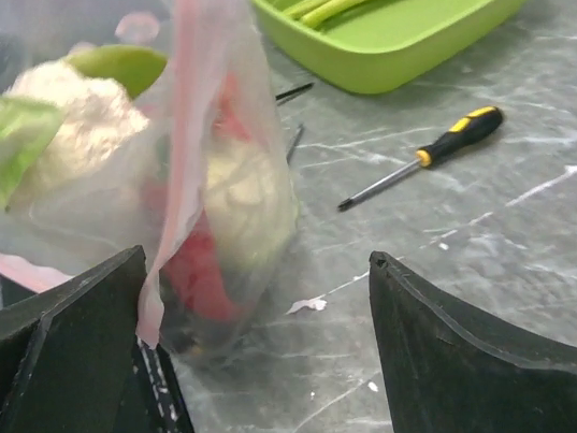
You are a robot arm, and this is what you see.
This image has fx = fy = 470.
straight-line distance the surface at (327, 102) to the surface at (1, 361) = 0.51 m
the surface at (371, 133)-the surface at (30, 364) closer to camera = The surface at (30, 364)
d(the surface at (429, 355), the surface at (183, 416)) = 0.31 m
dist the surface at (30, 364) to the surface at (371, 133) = 0.47 m
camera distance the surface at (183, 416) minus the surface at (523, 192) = -0.10 m
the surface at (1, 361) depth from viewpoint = 0.07 m
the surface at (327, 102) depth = 0.55 m
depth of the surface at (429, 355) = 0.09 m
